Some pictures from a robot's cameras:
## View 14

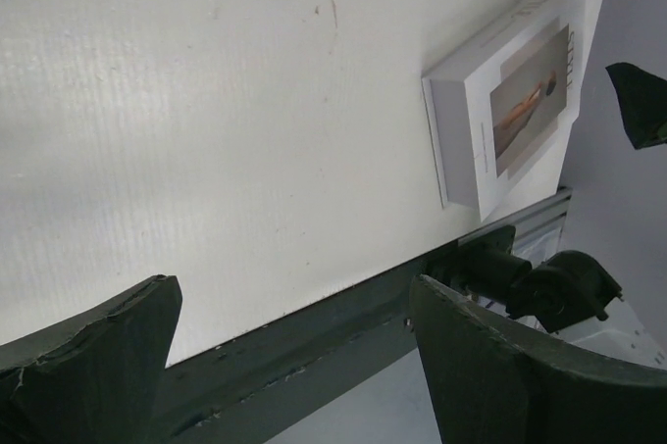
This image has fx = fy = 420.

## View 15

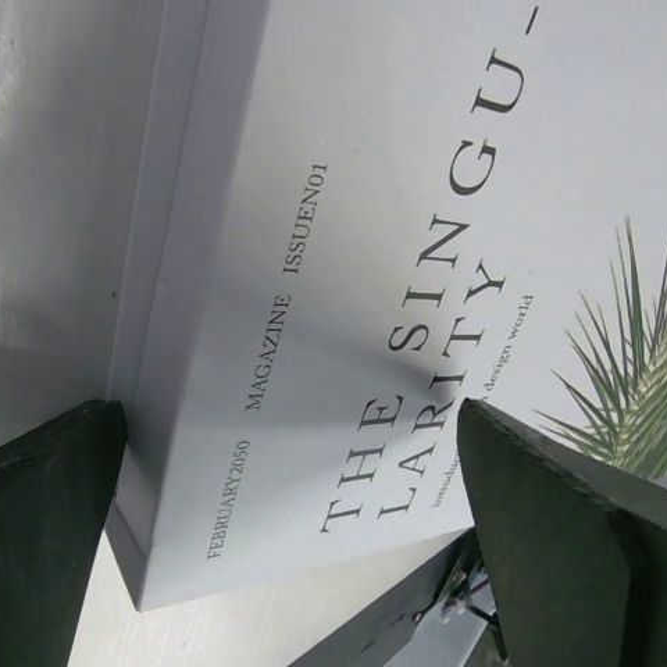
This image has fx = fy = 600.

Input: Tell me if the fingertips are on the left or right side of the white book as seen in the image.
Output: left
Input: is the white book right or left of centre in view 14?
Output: right
